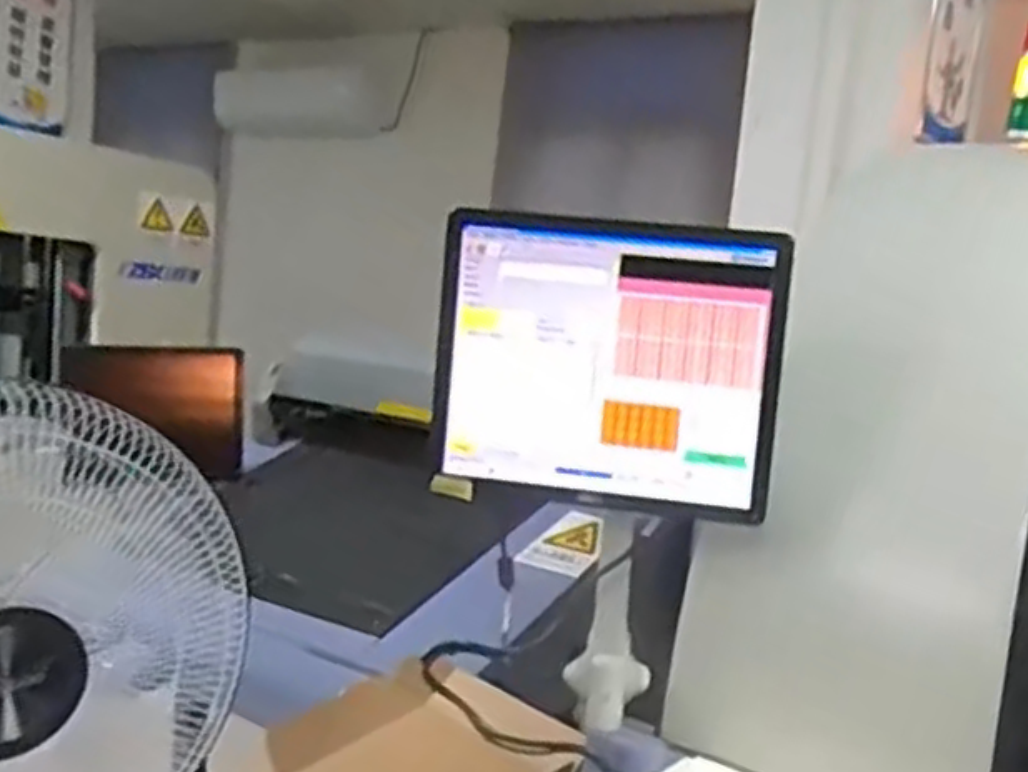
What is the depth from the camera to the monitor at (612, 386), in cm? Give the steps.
Edge pixels: (438, 347), (780, 379)
True span parallel to the image plane ≈ 37.2 cm
Span in pixels = √((780 − 438)² + (379 − 347)²) = 343 px
Focal length ≈ 1050 px
Depth = focal length × true span / span in pixels = 1050 × 37.2 / 343 = 113.9 cm
